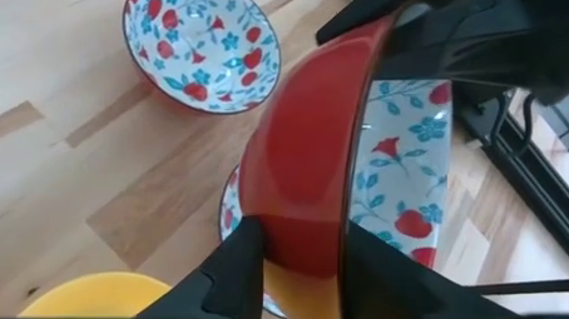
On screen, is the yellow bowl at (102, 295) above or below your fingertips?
In the photo, the yellow bowl at (102, 295) is below the fingertips.
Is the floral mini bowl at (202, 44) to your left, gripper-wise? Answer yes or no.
yes
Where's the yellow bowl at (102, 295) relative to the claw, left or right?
Compared with the jaws, the yellow bowl at (102, 295) is off to the left.
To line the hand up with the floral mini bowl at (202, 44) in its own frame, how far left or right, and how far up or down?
Aligning the claw with the floral mini bowl at (202, 44) in the end effector's frame takes 2.2 in to the left and 1.1 in up.
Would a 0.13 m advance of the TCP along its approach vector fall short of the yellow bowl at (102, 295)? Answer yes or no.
no
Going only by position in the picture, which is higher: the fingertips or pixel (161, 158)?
In the picture, pixel (161, 158) appears higher than the fingertips.
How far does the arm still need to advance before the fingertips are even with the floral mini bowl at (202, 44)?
The forward distance from the fingertips along the approach axis to the floral mini bowl at (202, 44) is 10.1 in.
